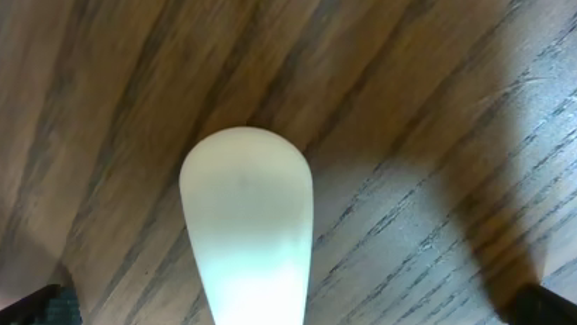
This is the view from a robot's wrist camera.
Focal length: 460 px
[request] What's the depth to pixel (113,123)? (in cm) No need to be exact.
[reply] The estimated depth of pixel (113,123) from the camera is 8 cm.
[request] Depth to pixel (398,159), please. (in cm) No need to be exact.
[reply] Pixel (398,159) sits 8 cm from the camera.
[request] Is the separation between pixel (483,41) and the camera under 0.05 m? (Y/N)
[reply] N
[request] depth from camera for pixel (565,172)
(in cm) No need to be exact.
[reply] Pixel (565,172) is at a depth of 8 cm.
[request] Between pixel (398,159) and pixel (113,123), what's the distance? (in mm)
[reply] A string stretched from pixel (398,159) to pixel (113,123) would measure 49 mm.
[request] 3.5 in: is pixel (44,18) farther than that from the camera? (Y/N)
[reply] N
